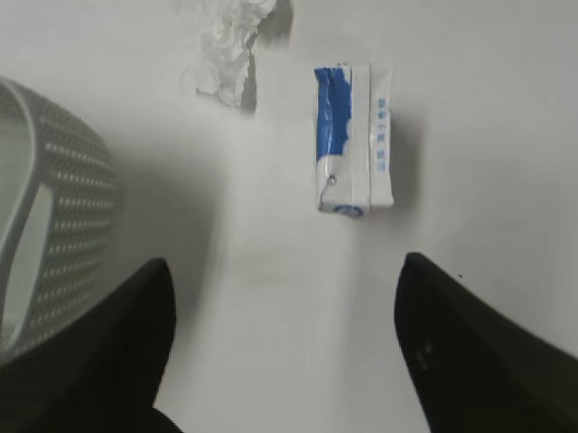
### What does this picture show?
A small blue and white packet lies on a pale surface between two dark gripper fingers, with a crumpled white tissue or wrapper at the top and part of a light-coloured perforated basket on the left.

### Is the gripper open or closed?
The gripper is open.

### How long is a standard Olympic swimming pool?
50 metres

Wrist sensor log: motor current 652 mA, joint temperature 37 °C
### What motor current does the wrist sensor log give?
The motor current is 652 mA.

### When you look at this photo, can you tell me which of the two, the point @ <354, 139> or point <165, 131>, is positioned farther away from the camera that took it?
point <165, 131>

